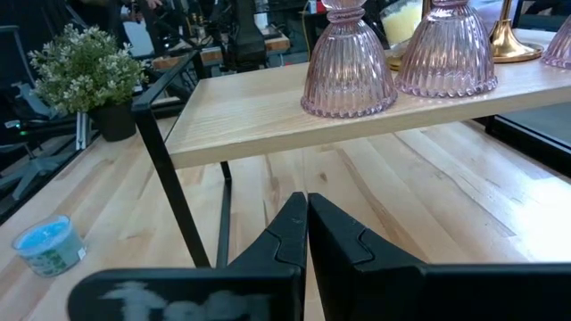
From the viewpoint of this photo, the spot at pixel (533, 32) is thirteen inches away.
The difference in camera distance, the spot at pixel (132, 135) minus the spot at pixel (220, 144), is seventeen inches.
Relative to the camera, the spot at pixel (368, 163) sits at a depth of sixteen inches.
